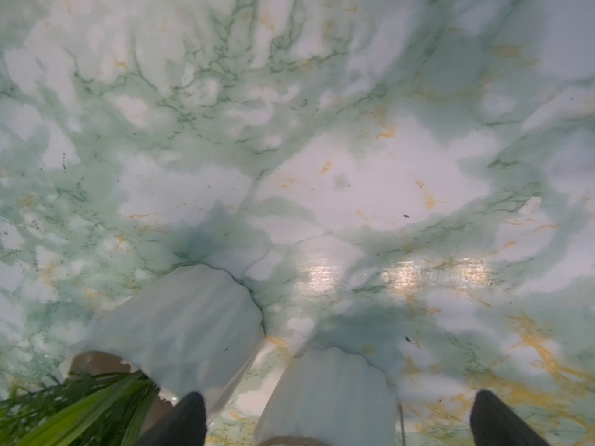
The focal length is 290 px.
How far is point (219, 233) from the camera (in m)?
0.20
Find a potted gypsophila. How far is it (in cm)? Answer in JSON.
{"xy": [324, 433], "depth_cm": 16.0}
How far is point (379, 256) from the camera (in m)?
0.18
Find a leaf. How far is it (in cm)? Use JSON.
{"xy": [53, 435], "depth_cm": 12.5}
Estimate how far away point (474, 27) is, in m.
0.13
